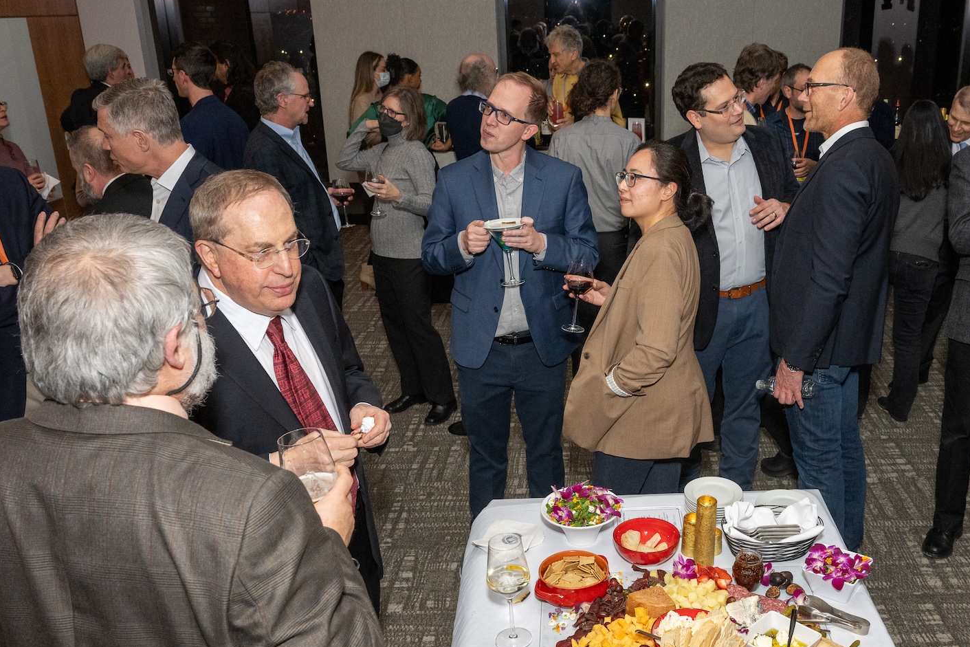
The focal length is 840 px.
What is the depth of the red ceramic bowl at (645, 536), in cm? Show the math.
Edges: (613, 537), (679, 537)
True span ≈ 16.2 cm
Apparent span = 679 − 613 = 66 px
Distance from the camera = focal length × true span ÷ apparent span = 840 × 16.2 ÷ 66 = 206.2 cm
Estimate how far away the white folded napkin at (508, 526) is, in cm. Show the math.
Edges: (474, 539), (539, 544)
True span ≈ 16.4 cm
Apparent span = √((539 − 474)² + (544 − 539)²) = 65 px
Distance from the camera = focal length × true span ÷ apparent span = 840 × 16.4 ÷ 65 = 211.9 cm
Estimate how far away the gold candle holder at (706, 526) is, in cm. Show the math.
Edges: (708, 495), (706, 565)
True span ≈ 16.3 cm
Apparent span = √((708 − 706)² + (565 − 495)²) = 70 px
Distance from the camera = focal length × true span ÷ apparent span = 840 × 16.3 ÷ 70 = 195.6 cm
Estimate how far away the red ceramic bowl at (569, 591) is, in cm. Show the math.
Edges: (535, 584), (609, 584)
True span ≈ 16.2 cm
Apparent span = 609 − 535 = 74 px
Distance from the camera = focal length × true span ÷ apparent span = 840 × 16.2 ÷ 74 = 183.9 cm
